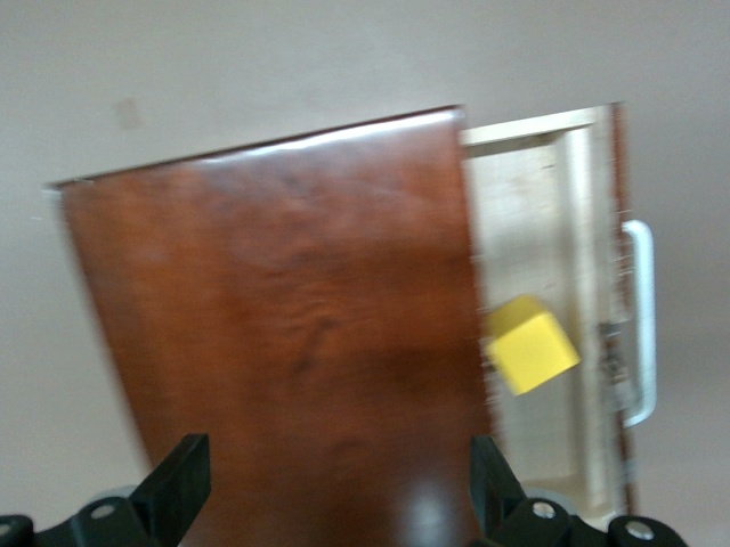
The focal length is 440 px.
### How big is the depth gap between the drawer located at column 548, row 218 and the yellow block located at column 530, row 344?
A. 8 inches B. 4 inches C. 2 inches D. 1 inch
B. 4 inches

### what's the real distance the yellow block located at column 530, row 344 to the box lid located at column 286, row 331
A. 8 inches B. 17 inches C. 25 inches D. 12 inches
A. 8 inches

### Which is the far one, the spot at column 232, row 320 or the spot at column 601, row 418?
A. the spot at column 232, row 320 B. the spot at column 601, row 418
B. the spot at column 601, row 418

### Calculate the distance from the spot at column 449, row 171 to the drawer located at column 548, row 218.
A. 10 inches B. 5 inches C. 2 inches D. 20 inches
A. 10 inches

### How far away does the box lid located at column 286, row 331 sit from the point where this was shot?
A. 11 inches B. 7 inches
A. 11 inches

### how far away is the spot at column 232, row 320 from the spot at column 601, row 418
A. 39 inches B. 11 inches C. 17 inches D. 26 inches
B. 11 inches

